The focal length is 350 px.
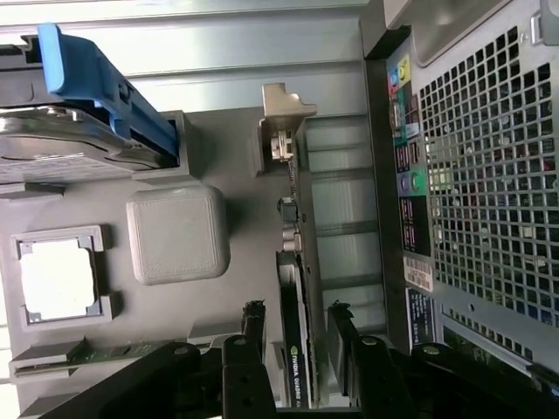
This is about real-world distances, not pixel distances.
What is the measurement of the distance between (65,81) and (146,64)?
0.183 metres

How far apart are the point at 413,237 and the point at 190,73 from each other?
0.630 feet

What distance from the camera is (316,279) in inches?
9.85

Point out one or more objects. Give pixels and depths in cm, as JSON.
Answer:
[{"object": "grey tray", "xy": [228, 148], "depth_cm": 24.2}, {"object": "gpu", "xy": [294, 350], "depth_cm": 17.4}, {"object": "blue caddy", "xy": [106, 87], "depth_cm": 9.6}]

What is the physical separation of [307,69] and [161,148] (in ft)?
0.430

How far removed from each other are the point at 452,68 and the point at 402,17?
0.046 meters

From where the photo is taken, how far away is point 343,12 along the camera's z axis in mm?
249

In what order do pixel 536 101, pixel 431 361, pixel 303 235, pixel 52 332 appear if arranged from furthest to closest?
pixel 52 332 > pixel 303 235 > pixel 536 101 > pixel 431 361

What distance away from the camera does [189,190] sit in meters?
0.104

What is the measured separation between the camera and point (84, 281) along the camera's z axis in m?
0.221

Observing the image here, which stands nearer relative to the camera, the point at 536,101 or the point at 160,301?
the point at 536,101

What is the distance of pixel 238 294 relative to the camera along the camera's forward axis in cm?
24.5

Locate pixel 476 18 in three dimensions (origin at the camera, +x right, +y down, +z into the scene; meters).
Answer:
(0.086, -0.085, 0.148)

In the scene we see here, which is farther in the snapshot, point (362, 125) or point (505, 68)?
point (362, 125)

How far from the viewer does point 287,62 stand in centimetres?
24.8

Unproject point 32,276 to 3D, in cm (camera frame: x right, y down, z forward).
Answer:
(-15.9, 4.0, 21.9)

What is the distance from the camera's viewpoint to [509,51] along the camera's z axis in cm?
12.9

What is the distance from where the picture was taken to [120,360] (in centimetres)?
21.9
